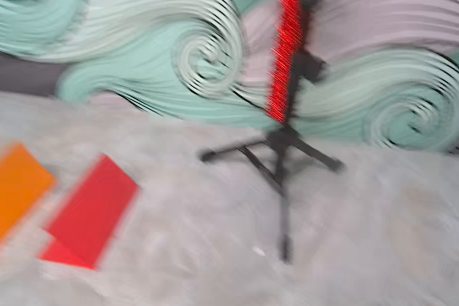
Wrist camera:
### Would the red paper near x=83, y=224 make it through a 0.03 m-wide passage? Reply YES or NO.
NO

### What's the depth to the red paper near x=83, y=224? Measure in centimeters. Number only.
35.3

